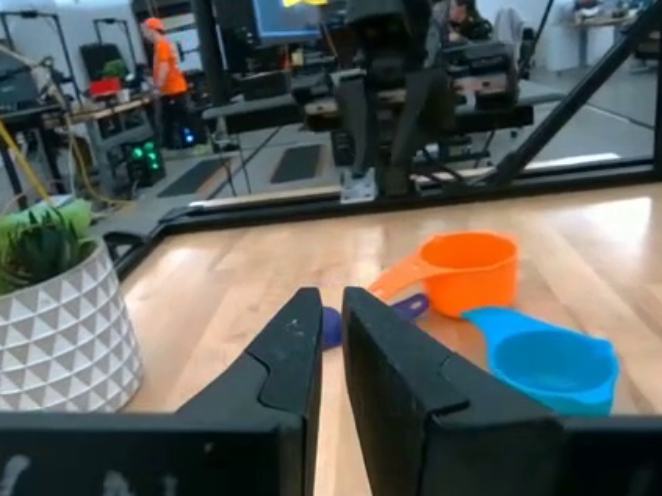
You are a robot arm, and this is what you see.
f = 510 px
Can you confirm the orange plastic measuring cup near (485, 273) lies to the right of the end effector? Reply YES or NO.
YES.

Report the distance the orange plastic measuring cup near (485, 273) lies ahead of the fingertips along the gripper's heading.
Approx. 28.0 centimeters.

